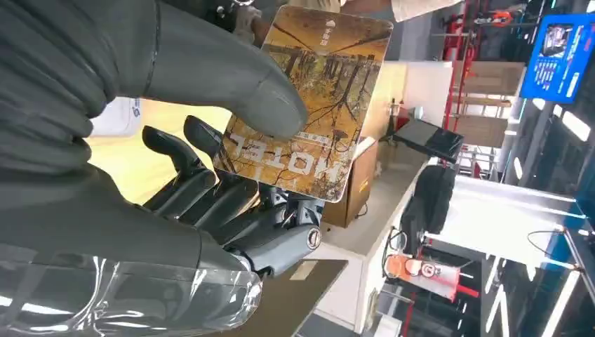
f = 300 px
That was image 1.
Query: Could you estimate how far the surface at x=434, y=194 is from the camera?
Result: 100.4 cm.
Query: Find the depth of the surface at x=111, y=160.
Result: 37.0 cm.
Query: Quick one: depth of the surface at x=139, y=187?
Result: 41.2 cm.
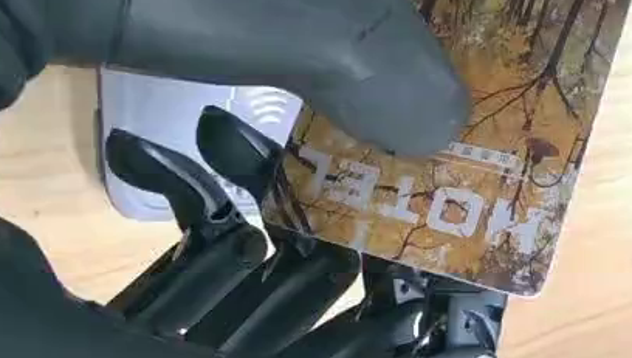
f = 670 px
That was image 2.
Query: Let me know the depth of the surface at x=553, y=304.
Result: 35.5 cm.
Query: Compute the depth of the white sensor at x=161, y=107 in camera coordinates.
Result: 23.7 cm.
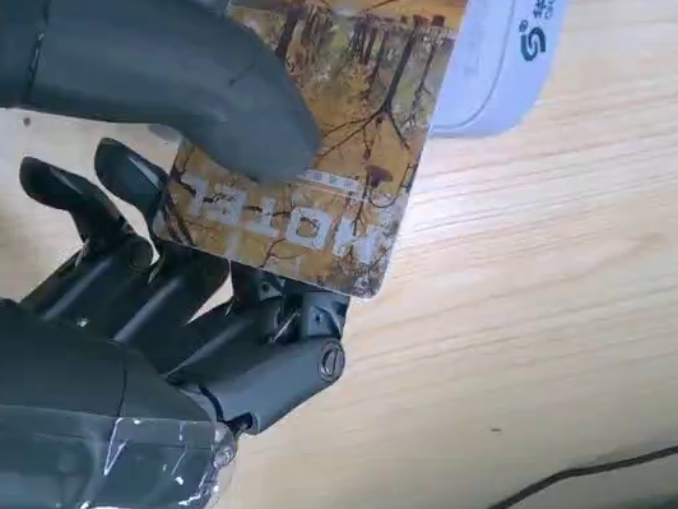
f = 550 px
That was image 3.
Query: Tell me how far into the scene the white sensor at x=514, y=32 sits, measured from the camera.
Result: 15.4 cm.
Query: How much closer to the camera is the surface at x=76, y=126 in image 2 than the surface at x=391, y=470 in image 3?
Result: 7.8 cm.
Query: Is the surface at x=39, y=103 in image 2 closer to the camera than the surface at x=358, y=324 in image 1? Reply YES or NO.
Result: YES.
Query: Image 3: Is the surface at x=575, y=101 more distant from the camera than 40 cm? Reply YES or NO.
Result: NO.
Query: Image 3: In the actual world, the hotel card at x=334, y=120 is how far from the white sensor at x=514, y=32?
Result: 6.8 cm.
